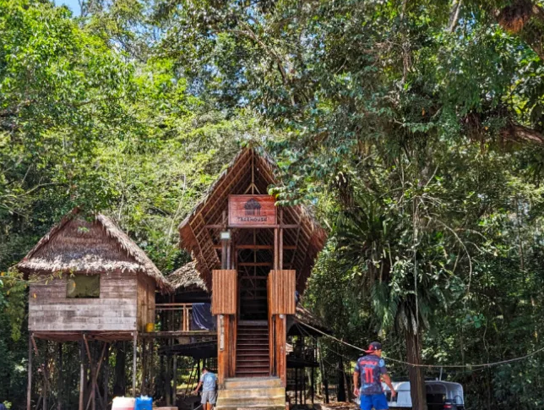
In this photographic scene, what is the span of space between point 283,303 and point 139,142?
31.1 ft

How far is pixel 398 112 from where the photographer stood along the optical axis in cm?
1206

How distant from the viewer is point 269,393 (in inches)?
529

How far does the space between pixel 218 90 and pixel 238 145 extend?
804cm

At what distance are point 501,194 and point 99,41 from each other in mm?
13534

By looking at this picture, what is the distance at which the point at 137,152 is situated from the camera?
21.9 metres

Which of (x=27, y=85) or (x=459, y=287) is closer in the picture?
(x=459, y=287)

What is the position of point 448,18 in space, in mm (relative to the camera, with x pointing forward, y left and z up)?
(12982, -3235, 3386)

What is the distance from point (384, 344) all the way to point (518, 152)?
26.6 feet

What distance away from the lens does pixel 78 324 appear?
18591 millimetres

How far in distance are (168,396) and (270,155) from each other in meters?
12.3

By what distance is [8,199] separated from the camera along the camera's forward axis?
18.3m

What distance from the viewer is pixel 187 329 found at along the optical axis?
20.6 m

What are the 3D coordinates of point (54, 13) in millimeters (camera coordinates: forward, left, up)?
(19903, 6140, 5366)

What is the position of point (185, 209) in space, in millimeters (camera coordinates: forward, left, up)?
(22106, 2784, -157)

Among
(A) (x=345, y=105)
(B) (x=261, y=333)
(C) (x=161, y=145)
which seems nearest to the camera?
(A) (x=345, y=105)

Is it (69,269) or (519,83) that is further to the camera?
(69,269)

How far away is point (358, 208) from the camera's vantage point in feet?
52.8

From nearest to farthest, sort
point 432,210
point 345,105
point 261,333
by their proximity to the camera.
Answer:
point 345,105, point 432,210, point 261,333

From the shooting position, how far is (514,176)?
54.2 ft

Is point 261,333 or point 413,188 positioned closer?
point 413,188

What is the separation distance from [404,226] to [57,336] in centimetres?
1041

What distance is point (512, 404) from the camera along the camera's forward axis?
59.6 ft
